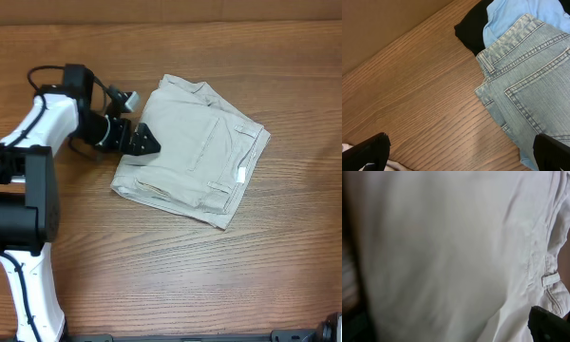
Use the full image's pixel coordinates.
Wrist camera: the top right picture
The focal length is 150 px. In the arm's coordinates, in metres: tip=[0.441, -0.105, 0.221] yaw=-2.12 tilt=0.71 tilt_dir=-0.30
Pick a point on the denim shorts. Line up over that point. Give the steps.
Denim shorts: at (548, 90)
Where the gripper would land: (484, 130)
Error right in the image ≈ 0.110 m
Error up in the image ≈ 0.067 m
Image right, in the arm's axes = (cos(yaw), sin(yaw)) = (cos(-2.12), sin(-2.12)) = (-0.522, -0.853)
Image up, in the arm's axes = (-sin(yaw), cos(yaw)) = (0.853, -0.522)
Move = error right × image right + error up × image up = 0.110 × (-0.522, -0.853) + 0.067 × (0.853, -0.522) = (0.000, -0.129) m
Goal = tip + move = (0.441, -0.105) + (0.000, -0.129) = (0.441, -0.234) m
Distance to move = √(0.000² + (-0.129)²) = 0.129 m
Lined up to begin with (within 0.02 m)? 0.129 ≥ 0.02, so no
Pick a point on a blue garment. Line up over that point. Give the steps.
Blue garment: at (510, 19)
Where the gripper would land: (484, 130)
Error right in the image ≈ 0.060 m
Error up in the image ≈ 0.216 m
Image right, in the arm's axes = (cos(yaw), sin(yaw)) = (cos(-2.12), sin(-2.12)) = (-0.522, -0.853)
Image up, in the arm's axes = (-sin(yaw), cos(yaw)) = (0.853, -0.522)
Move = error right × image right + error up × image up = 0.060 × (-0.522, -0.853) + 0.216 × (0.853, -0.522) = (0.153, -0.164) m
Goal = tip + move = (0.441, -0.105) + (0.153, -0.164) = (0.594, -0.269) m
Distance to move = √(0.153² + (-0.164)²) = 0.224 m
Lined up to begin with (within 0.02 m)? 0.224 ≥ 0.02, so no
